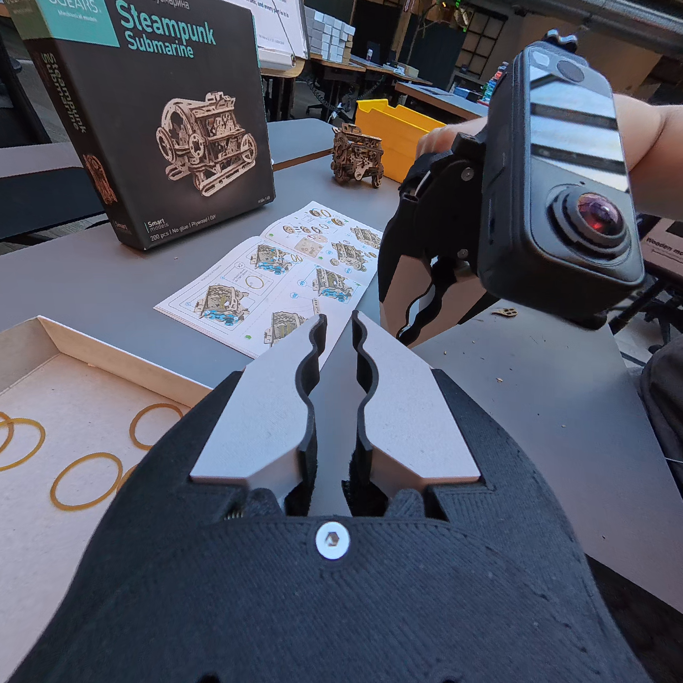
- distance from the dark kit box @ (148, 111) to the yellow bin @ (395, 129) in millimeters? Answer in JSON.
- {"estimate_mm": 482}
- Please determine whether the assembled wooden model @ (356, 157) is closer to the camera than the cardboard tray @ (92, 347). Answer in JSON.
- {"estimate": false}
- Between the yellow bin @ (395, 129) and the dark kit box @ (148, 111), which is nearer the lens? Answer in JSON.
- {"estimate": "dark kit box"}
- Let me know the depth of the open instruction booklet @ (277, 273). [millimeters] Answer in JSON.
- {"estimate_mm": 294}
